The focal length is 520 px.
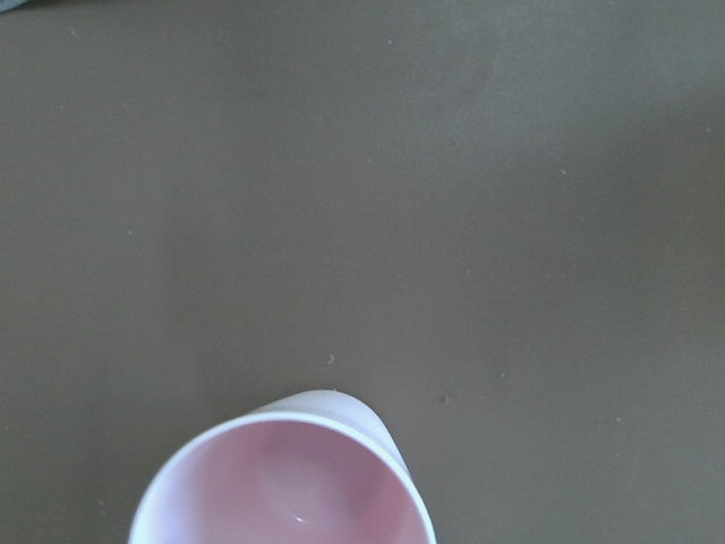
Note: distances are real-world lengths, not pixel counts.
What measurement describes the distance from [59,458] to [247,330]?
0.095 meters

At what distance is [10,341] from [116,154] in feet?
0.295

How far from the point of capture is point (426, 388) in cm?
20.8

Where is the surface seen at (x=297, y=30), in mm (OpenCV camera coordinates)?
(-27, -99, 216)

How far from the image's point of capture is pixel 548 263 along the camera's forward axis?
20.7 centimetres

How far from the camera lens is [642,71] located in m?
0.208

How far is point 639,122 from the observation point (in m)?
0.207

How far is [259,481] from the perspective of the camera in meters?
0.207

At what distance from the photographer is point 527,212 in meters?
0.208

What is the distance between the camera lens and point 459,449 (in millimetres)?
207

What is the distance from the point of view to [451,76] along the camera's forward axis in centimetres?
21.2

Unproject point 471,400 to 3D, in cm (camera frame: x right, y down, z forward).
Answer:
(4.3, 5.2, 20.7)

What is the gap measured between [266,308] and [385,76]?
0.106 meters

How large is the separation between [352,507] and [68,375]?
128 mm

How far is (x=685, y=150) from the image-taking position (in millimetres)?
206

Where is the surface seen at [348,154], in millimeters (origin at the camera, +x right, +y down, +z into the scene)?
(-6, -47, 213)

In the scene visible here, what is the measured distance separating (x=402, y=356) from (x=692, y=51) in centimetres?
16.7

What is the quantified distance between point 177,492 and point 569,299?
15.4cm
